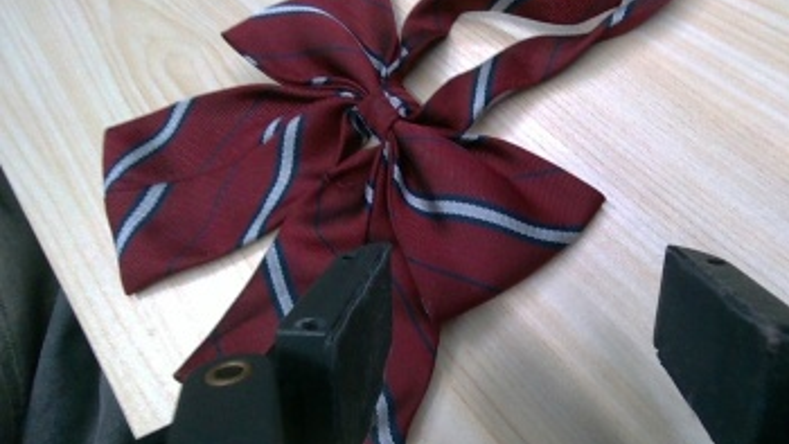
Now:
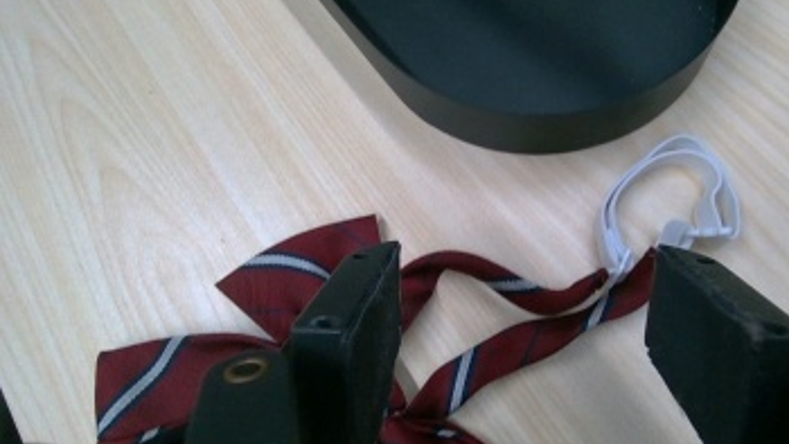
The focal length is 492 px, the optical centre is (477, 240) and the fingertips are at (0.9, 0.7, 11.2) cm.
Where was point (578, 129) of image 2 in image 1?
out of view
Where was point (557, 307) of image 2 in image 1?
[577, 10]
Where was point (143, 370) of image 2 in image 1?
[153, 133]
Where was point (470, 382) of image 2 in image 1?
[489, 91]
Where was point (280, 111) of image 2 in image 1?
out of view
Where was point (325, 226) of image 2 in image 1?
out of view
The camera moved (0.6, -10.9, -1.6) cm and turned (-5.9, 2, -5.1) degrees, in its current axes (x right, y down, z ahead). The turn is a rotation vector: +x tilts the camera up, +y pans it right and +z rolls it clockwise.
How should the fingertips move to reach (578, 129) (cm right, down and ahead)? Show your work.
In image 1: out of view, so can't triangulate
Depth by eye ≈ 17.7 cm
Right of the camera = (x − centre x) × depth / focal length = (578 − 477) × 17.7 / 492 = 3.6 cm
Down from the camera = (y − centre y) × depth / focal length = (129 − 240) × 17.7 / 492 = -4.0 cm
From the fingertips = (right, down, depth) − fingertips = (3.6, -4.0, 17.7) − (0.9, 0.7, 11.2) = (2.7, -4.7, 6.5) cm
Between the fingers? no
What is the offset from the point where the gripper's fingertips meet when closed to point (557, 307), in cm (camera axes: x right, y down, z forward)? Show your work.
In image 1: (577, 10)
Lens distortion: small
With the camera's turn undone = (577, 10) rotated by (5.9, -2, 5.1) degrees = (587, -43)
Disparity in y = -43 − 307 = -350 px
Pixels from centre = -43 − 240 = -283 px
Depth = (focal length × move down − pixels from centre × move ahead) / disparity = (492 × (-10.9) − (-283) × (-1.6)) / (-350) = (-5362.8 − 452.8) / (-350) = -5815.6 / (-350) = 16.6 cm
Right of the camera = (x − centre x) × depth / focal length = (557 − 477) × 16.6 / 492 = 2.7 cm
Down from the camera = (y − centre y) × depth / focal length = (307 − 240) × 16.6 / 492 = 2.3 cm
From the fingertips = (right, down, depth) − fingertips = (2.7, 2.3, 16.6) − (0.9, 0.7, 11.2) = (1.8, 1.6, 5.4) cm
Between the fingers? no
